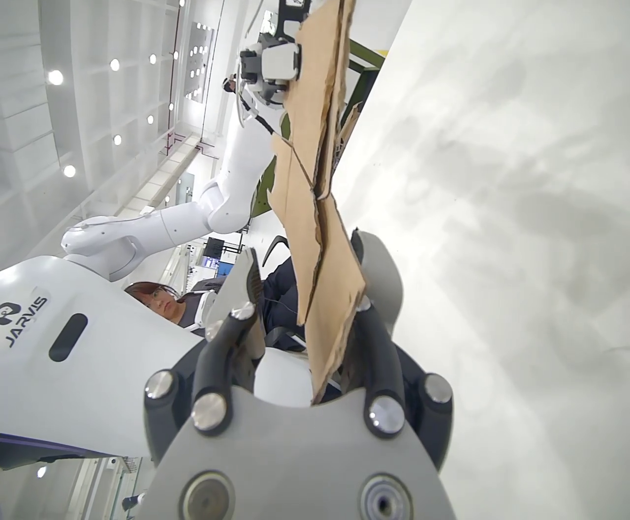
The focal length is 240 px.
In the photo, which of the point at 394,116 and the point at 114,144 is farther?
the point at 114,144

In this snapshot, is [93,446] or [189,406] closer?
[189,406]

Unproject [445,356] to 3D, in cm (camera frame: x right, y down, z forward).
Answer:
(16.2, 12.4, 25.8)

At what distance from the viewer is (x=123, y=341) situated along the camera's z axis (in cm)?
34.8

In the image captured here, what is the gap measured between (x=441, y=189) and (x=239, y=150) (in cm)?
31.3

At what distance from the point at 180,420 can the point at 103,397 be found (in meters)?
0.38

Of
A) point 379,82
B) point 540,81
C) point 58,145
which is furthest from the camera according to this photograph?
point 58,145

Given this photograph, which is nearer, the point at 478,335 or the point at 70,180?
the point at 478,335

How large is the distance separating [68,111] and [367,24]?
16.164 ft

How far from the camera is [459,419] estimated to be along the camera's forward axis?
0.23 metres

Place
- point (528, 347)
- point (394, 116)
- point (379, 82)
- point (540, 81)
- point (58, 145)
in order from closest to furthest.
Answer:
point (528, 347), point (540, 81), point (394, 116), point (379, 82), point (58, 145)

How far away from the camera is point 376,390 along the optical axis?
0.06 metres

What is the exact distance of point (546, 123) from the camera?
19.8cm

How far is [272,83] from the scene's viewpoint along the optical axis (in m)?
0.20

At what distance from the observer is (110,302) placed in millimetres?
368

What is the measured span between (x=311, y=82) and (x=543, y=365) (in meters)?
0.27

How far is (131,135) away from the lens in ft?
17.26

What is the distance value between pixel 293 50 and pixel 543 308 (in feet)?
0.91

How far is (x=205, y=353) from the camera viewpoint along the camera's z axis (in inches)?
2.84

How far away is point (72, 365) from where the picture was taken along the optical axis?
0.937 ft

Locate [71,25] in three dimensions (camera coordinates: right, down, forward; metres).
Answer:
(-3.729, -3.574, 3.155)

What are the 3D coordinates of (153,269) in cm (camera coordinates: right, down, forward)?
(-336.3, 44.5, 506.3)

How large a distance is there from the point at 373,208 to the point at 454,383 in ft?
1.06
